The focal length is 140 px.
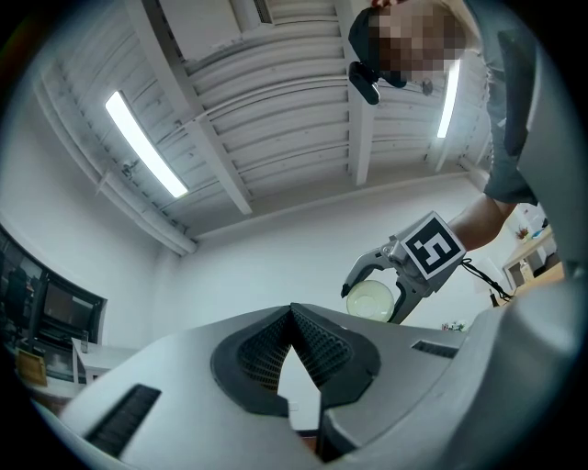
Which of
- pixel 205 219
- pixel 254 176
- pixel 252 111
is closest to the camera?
pixel 252 111

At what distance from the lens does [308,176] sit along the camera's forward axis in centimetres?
153.1

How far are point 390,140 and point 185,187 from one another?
2.130 metres

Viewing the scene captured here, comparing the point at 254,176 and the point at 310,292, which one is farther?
the point at 254,176

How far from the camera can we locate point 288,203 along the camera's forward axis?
154.3 cm

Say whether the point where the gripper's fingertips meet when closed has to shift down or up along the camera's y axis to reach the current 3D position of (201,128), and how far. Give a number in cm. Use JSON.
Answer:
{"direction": "up", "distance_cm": 83.3}

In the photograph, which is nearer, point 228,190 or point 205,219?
point 228,190

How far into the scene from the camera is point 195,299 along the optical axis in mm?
1286

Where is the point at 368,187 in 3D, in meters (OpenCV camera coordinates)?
(0.841, -0.501, 1.404)

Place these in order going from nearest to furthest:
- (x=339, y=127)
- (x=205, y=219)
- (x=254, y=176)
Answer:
(x=339, y=127) → (x=254, y=176) → (x=205, y=219)

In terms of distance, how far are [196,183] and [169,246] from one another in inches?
32.01

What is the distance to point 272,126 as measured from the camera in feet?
3.451

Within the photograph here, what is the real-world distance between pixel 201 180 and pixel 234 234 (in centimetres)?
75.3

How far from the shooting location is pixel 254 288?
124.0cm

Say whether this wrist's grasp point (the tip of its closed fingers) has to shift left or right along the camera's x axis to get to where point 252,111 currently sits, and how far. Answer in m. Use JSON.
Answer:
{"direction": "left", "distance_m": 0.357}

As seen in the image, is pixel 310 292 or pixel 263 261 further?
pixel 263 261

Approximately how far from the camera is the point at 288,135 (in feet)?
3.729

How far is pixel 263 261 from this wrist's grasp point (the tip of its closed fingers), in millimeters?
1337

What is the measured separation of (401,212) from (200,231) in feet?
8.370

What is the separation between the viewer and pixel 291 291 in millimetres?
1157

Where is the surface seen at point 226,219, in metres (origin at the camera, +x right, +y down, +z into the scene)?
(-0.903, -0.167, 1.748)

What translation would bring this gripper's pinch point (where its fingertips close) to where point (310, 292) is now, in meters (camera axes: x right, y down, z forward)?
(0.130, 0.460, 1.009)

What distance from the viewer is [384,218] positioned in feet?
4.267

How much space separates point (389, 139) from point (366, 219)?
0.993 m

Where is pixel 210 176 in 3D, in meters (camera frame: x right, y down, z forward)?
(-0.900, -0.605, 1.315)

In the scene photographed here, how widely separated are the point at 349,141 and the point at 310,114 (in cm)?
48.2

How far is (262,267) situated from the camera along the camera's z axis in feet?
4.417
